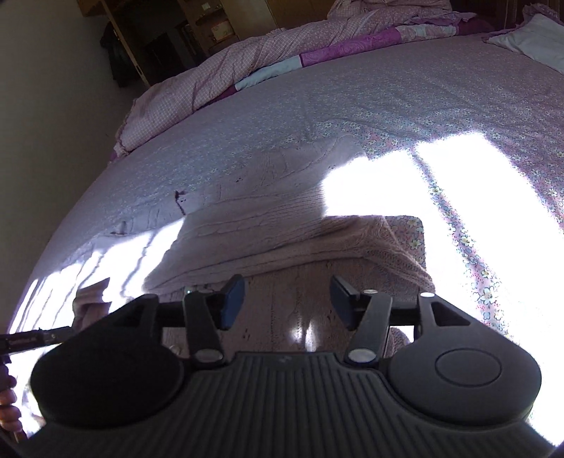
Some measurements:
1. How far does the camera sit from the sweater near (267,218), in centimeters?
27.2 cm
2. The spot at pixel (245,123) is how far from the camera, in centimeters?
56.4 cm
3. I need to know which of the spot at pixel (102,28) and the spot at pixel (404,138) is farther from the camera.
The spot at pixel (102,28)
